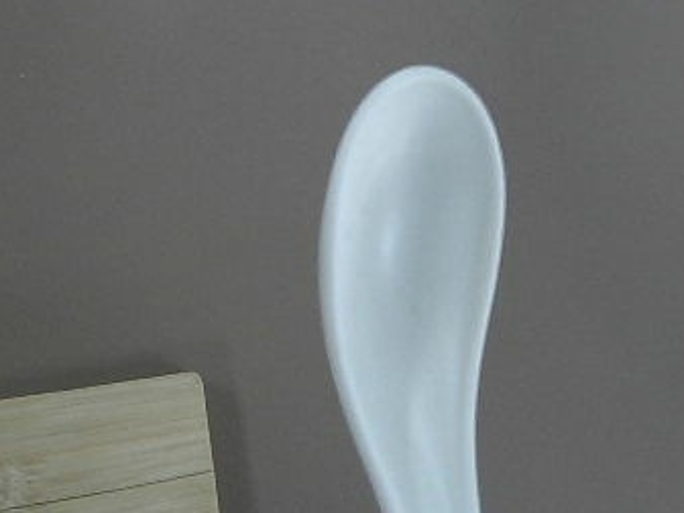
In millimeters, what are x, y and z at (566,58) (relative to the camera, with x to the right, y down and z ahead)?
(100, -88, 411)

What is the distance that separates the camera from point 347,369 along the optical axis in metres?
0.154

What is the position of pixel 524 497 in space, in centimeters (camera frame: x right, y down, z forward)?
(7.1, 9.3, 37.1)

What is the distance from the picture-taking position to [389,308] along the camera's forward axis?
0.522 feet

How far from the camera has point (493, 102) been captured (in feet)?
1.305

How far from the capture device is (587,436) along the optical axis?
38.3 centimetres

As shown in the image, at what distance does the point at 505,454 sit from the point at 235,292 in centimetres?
12.3

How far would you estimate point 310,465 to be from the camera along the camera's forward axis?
35.1cm

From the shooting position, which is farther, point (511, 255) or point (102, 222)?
point (511, 255)

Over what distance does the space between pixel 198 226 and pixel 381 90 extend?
0.193 m

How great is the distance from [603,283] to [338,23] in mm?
156

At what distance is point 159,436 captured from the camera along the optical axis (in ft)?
1.070

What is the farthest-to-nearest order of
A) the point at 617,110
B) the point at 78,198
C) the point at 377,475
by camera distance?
the point at 617,110 → the point at 78,198 → the point at 377,475

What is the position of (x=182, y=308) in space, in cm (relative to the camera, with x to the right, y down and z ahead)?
(-5.8, 1.9, 34.8)

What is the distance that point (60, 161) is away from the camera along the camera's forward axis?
345 millimetres

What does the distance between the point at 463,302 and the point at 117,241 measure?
0.212 meters

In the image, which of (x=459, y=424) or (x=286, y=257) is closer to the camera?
(x=459, y=424)

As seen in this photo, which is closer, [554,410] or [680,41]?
[554,410]

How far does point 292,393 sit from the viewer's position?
0.353m

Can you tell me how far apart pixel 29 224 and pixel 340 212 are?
0.206 metres

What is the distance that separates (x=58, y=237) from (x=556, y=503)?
21.4cm

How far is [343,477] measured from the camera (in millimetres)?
353

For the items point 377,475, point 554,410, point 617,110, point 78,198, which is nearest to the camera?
point 377,475
